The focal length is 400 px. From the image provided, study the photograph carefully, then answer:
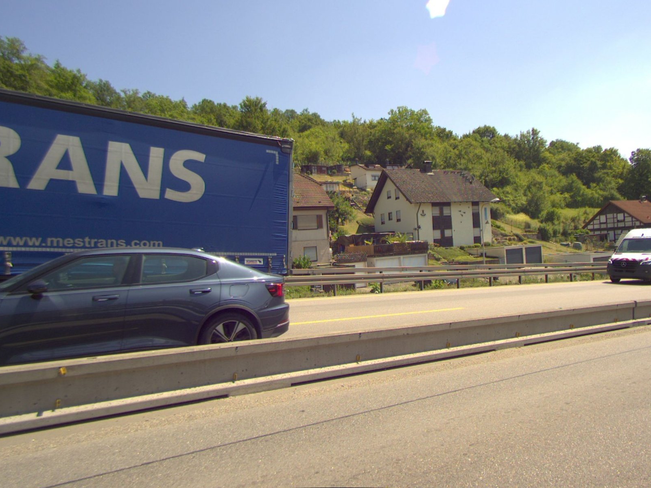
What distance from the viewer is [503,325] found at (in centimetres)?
614

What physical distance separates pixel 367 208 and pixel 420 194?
11181mm

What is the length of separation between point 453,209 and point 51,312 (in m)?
50.4

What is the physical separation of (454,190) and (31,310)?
51680mm

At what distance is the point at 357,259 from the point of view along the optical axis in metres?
36.6

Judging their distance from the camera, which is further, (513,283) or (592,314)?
(513,283)

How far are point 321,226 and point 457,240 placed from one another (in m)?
44.8

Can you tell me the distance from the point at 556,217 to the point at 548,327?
71519 millimetres

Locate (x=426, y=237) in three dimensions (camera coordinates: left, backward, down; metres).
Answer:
(-12.47, -48.84, -0.74)

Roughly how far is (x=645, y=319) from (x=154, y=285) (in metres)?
9.58

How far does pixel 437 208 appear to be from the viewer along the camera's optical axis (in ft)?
163

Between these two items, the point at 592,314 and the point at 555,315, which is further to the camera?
the point at 592,314

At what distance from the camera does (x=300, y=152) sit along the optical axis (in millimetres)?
8691

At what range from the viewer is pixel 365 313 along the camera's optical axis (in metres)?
8.96

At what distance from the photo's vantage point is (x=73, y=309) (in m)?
4.26

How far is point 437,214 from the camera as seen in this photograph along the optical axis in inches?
1953

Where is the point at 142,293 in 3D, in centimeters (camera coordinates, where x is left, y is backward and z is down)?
(205, -460, 53)

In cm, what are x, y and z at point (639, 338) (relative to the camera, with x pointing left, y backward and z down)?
(-521, -639, 151)

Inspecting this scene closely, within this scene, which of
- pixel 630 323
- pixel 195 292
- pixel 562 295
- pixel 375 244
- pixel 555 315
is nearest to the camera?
pixel 195 292

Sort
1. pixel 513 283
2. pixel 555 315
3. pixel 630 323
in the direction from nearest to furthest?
pixel 555 315
pixel 630 323
pixel 513 283

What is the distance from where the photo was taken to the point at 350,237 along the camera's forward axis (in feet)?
142

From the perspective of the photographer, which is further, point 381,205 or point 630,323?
point 381,205

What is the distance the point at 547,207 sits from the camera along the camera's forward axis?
7269 centimetres
